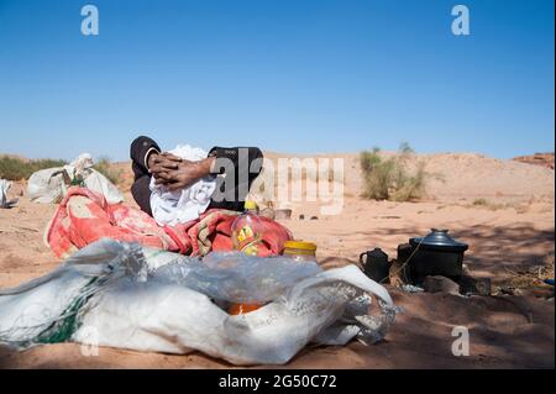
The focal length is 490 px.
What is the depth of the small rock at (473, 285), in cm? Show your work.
Edge pixels: (459, 284), (491, 286)
True size ≈ 20.7 cm
Size in pixels = sqrt((491 - 459)^2 + (286 - 284)^2) = 32 px
Distance = focal length * true size / size in pixels = 490 * 20.7 / 32 = 317.0 cm
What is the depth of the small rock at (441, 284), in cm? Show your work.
Edge pixels: (422, 283), (459, 286)
True size ≈ 22.8 cm
Size in pixels = sqrt((459 - 422)^2 + (286 - 283)^2) = 37 px
Distance = focal length * true size / size in pixels = 490 * 22.8 / 37 = 301.9 cm
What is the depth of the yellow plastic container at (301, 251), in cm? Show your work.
Edge pixels: (283, 248), (316, 251)
True size ≈ 17.4 cm
Size in pixels = sqrt((316 - 283)^2 + (251 - 248)^2) = 33 px
Distance = focal length * true size / size in pixels = 490 * 17.4 / 33 = 258.4 cm
